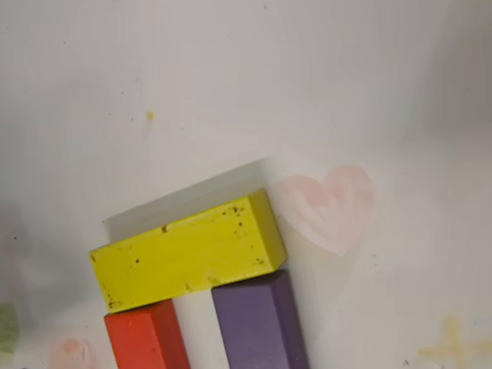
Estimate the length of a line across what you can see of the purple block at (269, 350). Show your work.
True size ~ 3.4 cm
Edges: (228, 361), (305, 342)
Apparent size = sqrt((305 - 228)**2 + (361 - 342)**2) = 79 px
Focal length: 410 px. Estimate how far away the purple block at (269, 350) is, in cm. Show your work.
Distance = focal length * true size / apparent size = 410 * 3.4 / 79 = 17.6 cm
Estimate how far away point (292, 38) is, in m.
0.16
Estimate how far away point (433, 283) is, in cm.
15.9
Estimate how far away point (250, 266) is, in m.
0.17
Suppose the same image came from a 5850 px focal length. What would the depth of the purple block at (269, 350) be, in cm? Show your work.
Distance = focal length * true size / apparent size = 5850 * 3.4 / 79 = 251.8 cm
